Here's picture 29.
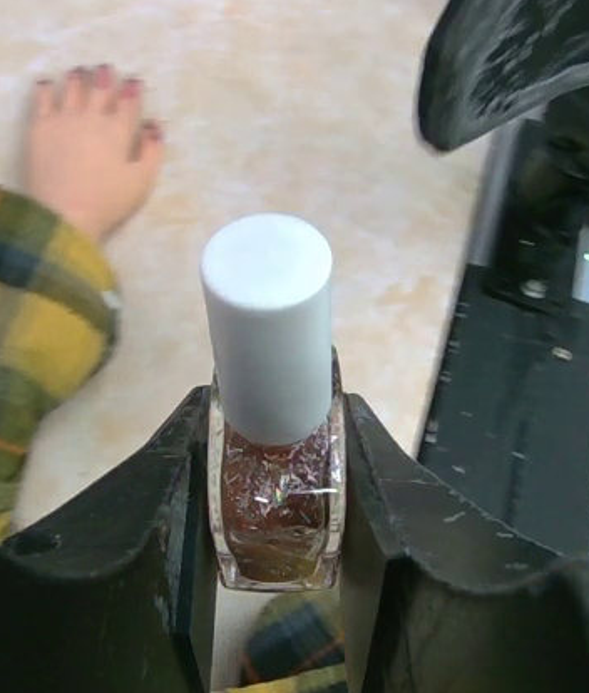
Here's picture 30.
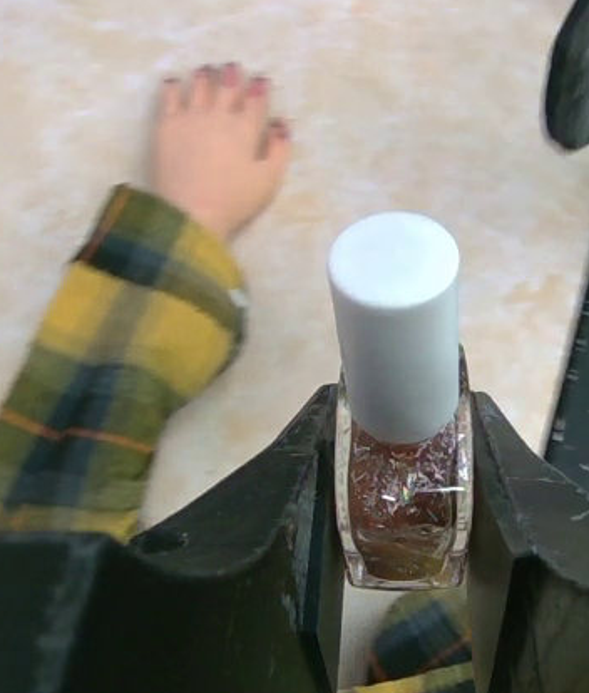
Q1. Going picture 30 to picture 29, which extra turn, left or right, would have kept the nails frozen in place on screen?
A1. left

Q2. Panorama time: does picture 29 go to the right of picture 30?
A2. yes

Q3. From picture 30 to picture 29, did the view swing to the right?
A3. yes

